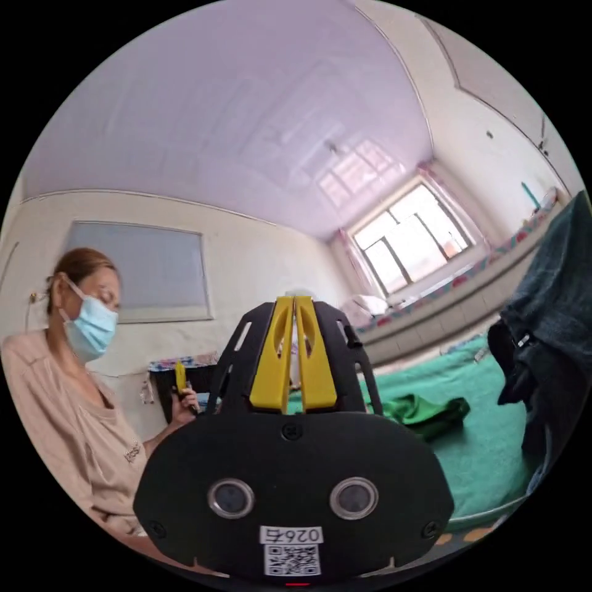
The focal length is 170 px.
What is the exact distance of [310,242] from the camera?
4244 millimetres

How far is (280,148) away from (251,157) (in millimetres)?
456

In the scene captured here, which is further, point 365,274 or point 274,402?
point 365,274

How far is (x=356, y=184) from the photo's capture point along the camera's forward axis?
10.315ft

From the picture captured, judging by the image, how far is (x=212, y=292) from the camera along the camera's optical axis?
2.058 m

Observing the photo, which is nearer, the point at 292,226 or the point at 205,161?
the point at 205,161

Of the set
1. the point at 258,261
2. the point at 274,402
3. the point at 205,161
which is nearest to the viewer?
the point at 274,402

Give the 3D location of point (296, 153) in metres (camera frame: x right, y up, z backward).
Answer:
(-0.005, 2.312, -2.187)

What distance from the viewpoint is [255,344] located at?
82 millimetres

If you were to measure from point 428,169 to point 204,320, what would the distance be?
5217 millimetres

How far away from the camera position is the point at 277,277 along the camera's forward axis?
2.925m

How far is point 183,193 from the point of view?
2.081 metres

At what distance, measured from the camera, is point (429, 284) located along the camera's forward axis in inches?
123.70

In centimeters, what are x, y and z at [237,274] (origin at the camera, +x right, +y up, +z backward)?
(-86.9, 37.2, -243.6)

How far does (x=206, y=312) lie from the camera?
188.4 centimetres

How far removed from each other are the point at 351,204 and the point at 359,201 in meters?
0.221

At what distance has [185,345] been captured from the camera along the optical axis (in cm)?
158.0

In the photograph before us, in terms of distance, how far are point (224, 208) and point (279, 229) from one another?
4.314 ft

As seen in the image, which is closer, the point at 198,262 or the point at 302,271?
the point at 198,262

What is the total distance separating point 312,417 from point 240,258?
2.800 m

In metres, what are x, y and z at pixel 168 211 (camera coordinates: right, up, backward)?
(-1.951, 1.331, -1.998)

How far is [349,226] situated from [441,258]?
2.521 metres

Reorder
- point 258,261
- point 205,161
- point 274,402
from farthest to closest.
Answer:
point 258,261 → point 205,161 → point 274,402
